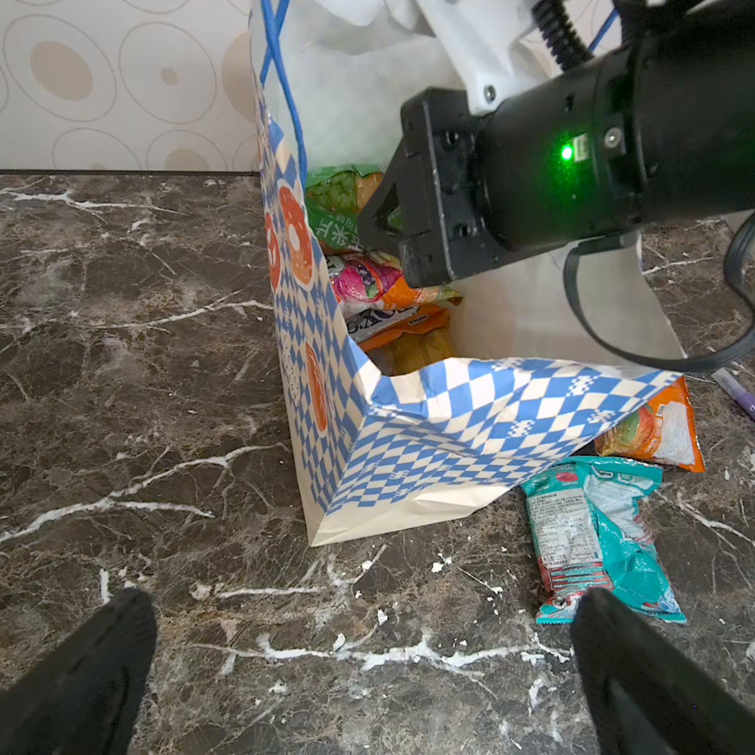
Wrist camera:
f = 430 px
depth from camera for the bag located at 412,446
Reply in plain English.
Judging by eye, the bag located at 412,446 is 195 millimeters from the camera.
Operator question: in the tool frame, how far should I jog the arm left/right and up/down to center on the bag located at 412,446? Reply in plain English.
The sideways and vertical offset from the gripper's axis to the bag located at 412,446 is 23 millimeters right and 30 millimeters down.
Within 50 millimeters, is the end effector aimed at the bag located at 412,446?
yep
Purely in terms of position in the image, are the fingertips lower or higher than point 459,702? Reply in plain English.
The fingertips are higher in the image.
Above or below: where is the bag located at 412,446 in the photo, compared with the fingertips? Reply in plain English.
In the photo, the bag located at 412,446 is above the fingertips.
